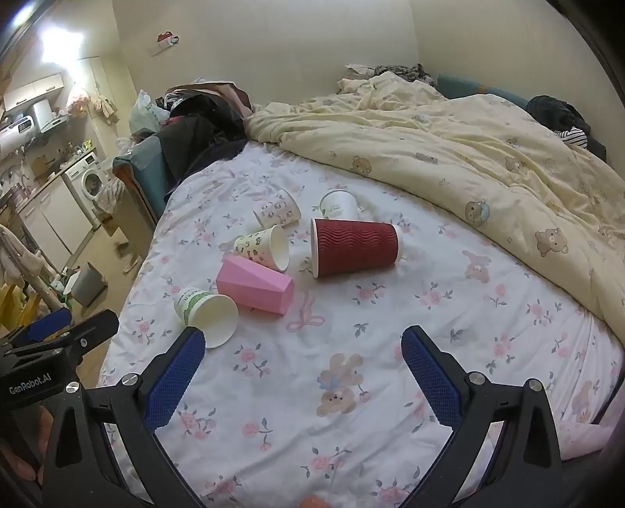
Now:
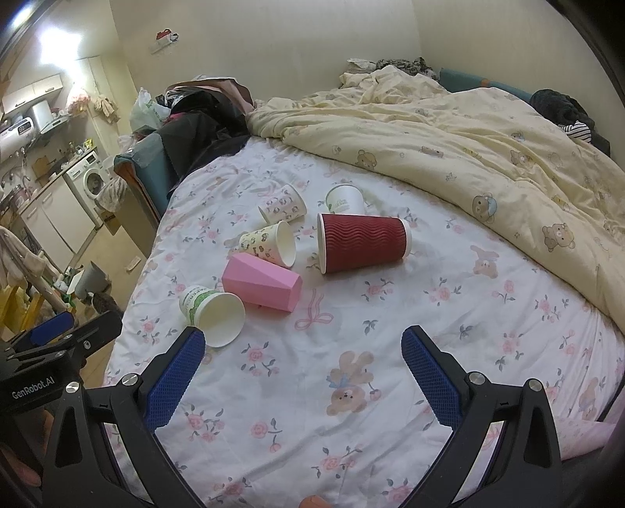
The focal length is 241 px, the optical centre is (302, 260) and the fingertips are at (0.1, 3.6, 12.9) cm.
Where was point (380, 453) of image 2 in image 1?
[369, 453]
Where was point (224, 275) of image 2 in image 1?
[219, 278]
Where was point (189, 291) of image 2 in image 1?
[184, 293]
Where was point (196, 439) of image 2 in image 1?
[189, 437]
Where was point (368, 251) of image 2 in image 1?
[360, 255]
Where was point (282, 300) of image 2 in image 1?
[274, 303]
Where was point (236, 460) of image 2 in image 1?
[227, 458]
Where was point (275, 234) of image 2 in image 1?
[269, 238]
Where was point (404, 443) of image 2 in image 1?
[393, 444]
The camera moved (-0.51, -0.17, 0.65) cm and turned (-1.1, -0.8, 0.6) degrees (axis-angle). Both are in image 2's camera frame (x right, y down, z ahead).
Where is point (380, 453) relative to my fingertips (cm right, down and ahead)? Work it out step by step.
Match in image 1: (369, 453)
Lens distortion: too large to triangulate
Depth by eye ≈ 16.2 cm
Right of the camera ≈ 7.3 cm
Down from the camera ≈ 18.0 cm
Offset = (right, down, depth) - fingertips = (7.3, 18.0, 16.2) - (0.1, 3.6, 12.9) = (7.2, 14.4, 3.3) cm
If I closed now, would that point be between the fingertips? no
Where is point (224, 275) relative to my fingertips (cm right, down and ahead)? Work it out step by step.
Match in image 1: (219, 278)
Lens distortion: small
Without the rotation = (219, 278) rotated by (1.1, 0.8, -0.6) degrees = (223, 274)
Disparity in x = 223 - 224 = -1 px, too small to triangulate
Depth by eye ≈ 30.7 cm
Right of the camera ≈ -10.3 cm
Down from the camera ≈ 2.1 cm
Offset = (right, down, depth) - fingertips = (-10.3, 2.1, 30.7) - (0.1, 3.6, 12.9) = (-10.4, -1.5, 17.8) cm
If I closed now, would that point be between the fingertips? no
